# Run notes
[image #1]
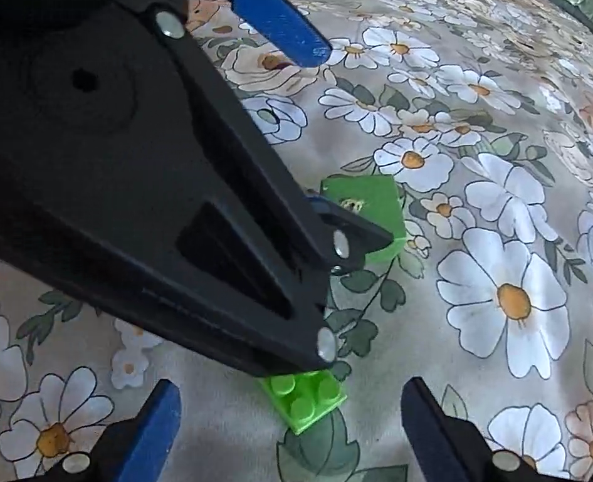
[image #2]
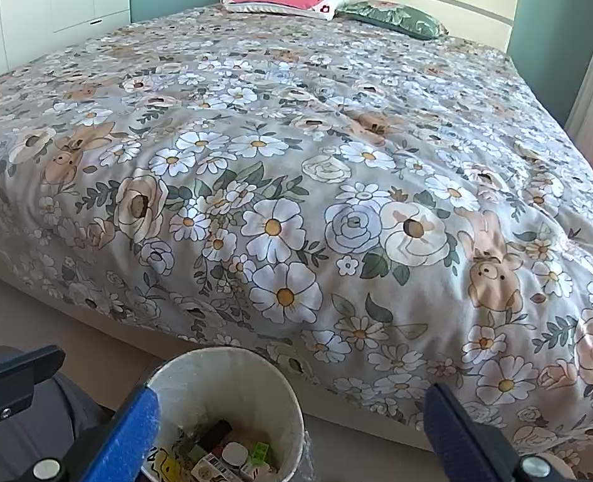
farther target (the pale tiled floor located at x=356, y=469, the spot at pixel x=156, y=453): pale tiled floor located at x=356, y=469
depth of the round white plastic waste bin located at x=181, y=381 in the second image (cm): 56
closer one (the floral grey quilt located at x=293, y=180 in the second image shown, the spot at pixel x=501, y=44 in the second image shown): floral grey quilt located at x=293, y=180 in the second image shown
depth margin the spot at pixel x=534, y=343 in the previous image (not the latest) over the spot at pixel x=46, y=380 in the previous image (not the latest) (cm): 3
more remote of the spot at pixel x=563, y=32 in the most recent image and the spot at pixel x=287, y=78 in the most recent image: spot at pixel x=563, y=32 in the most recent image
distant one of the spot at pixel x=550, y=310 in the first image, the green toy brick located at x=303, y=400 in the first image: spot at pixel x=550, y=310 in the first image
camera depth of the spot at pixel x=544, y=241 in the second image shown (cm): 45
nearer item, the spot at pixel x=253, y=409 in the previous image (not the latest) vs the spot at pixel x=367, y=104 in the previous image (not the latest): spot at pixel x=253, y=409 in the previous image (not the latest)
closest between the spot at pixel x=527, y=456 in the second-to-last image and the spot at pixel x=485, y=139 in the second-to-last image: spot at pixel x=527, y=456 in the second-to-last image
